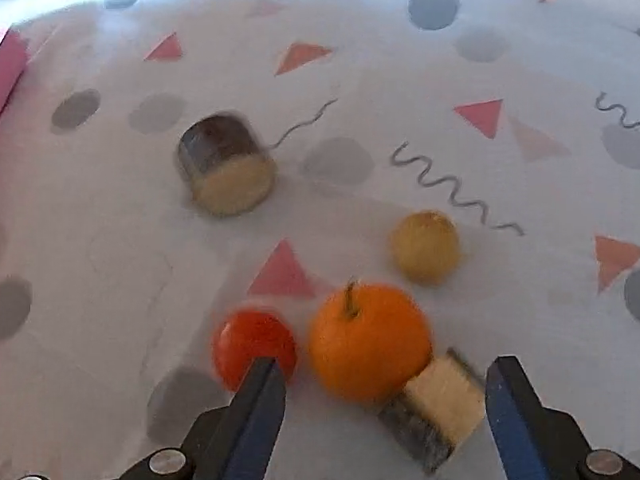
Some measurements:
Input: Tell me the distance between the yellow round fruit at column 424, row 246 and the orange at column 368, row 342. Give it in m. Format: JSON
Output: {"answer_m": 0.048}
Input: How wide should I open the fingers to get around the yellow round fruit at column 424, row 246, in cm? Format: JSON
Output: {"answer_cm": 2.6}
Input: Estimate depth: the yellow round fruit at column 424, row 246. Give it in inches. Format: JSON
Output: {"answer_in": 6.9}
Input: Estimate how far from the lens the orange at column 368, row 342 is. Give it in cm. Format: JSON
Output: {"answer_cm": 14.0}
